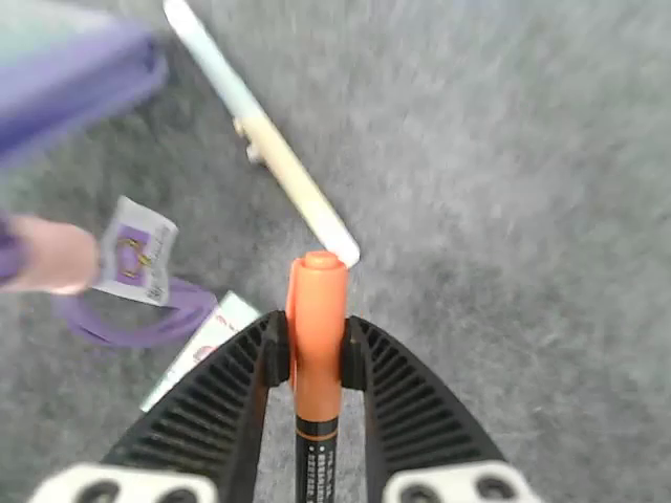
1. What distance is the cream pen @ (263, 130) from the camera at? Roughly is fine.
22 centimeters
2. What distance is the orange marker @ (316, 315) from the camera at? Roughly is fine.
12 centimeters
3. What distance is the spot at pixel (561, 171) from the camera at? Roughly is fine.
23 centimeters
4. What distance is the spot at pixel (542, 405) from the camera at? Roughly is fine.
21 centimeters
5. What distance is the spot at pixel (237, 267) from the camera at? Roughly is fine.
22 centimeters
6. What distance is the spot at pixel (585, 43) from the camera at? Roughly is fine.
24 centimeters
